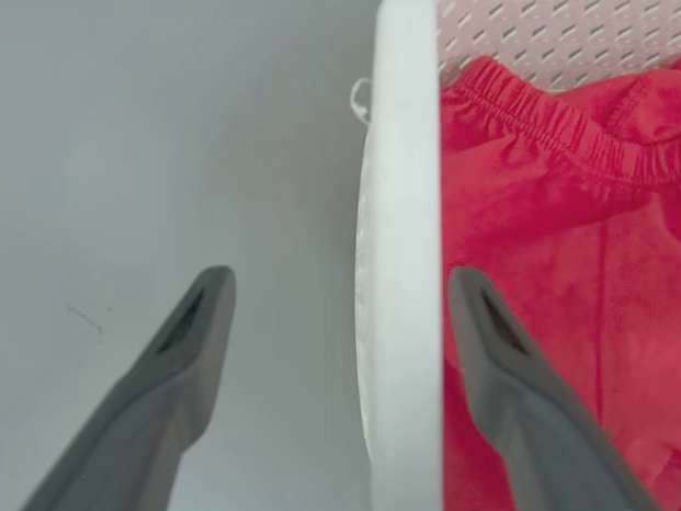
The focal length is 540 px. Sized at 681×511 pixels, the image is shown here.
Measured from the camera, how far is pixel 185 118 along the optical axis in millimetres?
214

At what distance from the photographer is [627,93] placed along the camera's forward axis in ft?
0.550

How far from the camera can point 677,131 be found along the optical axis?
0.526 feet

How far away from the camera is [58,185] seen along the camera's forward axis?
0.686 feet
